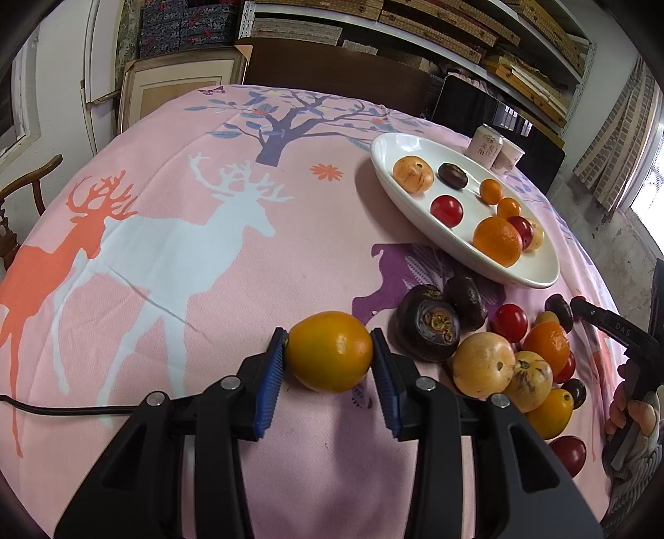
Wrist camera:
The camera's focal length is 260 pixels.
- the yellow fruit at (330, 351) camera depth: 10.0 cm
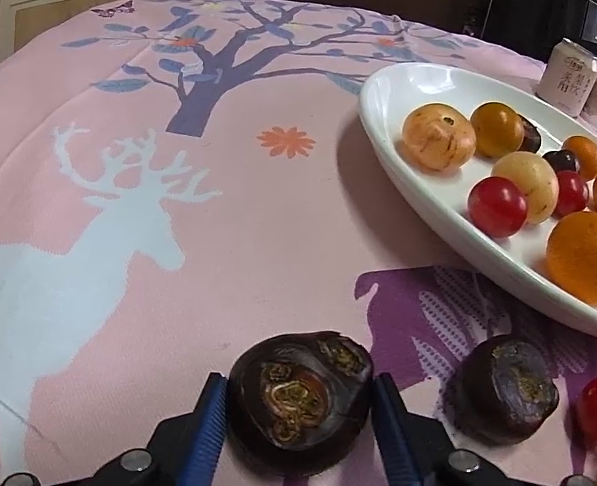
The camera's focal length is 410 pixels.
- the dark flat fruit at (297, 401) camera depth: 10.2 cm
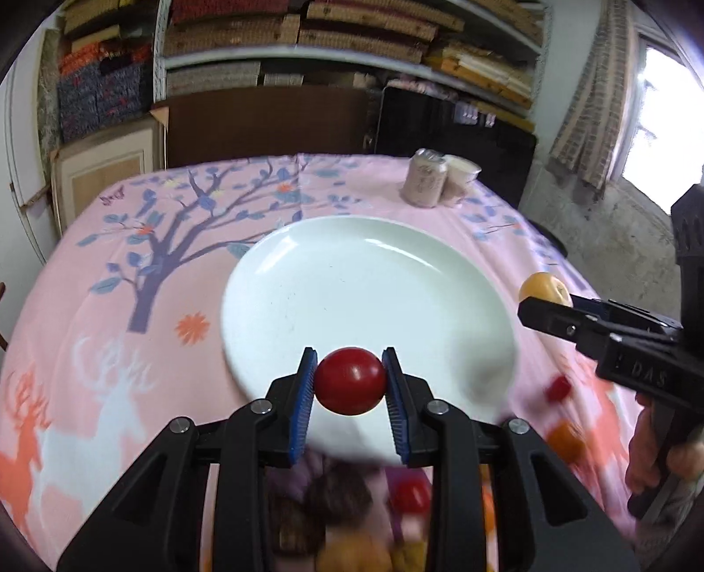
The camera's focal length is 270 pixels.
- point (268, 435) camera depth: 6.4 cm
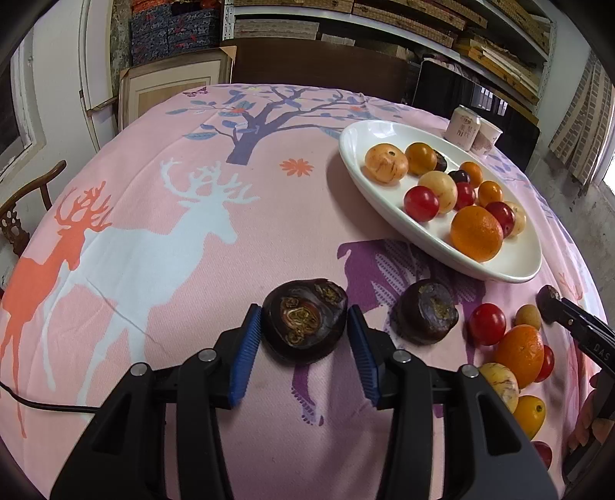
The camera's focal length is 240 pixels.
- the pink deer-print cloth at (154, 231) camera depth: 14.8 cm
